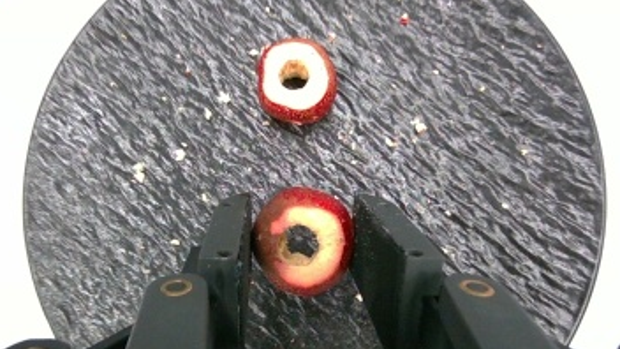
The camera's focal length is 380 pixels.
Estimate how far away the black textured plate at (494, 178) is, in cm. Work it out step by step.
Actual span ≈ 20.6 cm
Edge pixels: (28, 169), (600, 157)
Span in the image = sqrt((600 - 28)^2 + (169 - 157)^2) = 572 px
Distance = focal length * actual span / span in the image = 380 * 20.6 / 572 = 13.7 cm
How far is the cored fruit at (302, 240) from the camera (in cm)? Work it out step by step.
Actual span ≈ 2.4 cm
Edge pixels: (286, 289), (319, 190)
Span in the image = sqrt((319 - 286)^2 + (289 - 190)^2) = 104 px
Distance = focal length * actual span / span in the image = 380 * 2.4 / 104 = 8.8 cm
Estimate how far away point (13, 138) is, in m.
0.177
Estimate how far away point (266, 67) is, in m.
0.136
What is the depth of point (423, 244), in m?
0.074
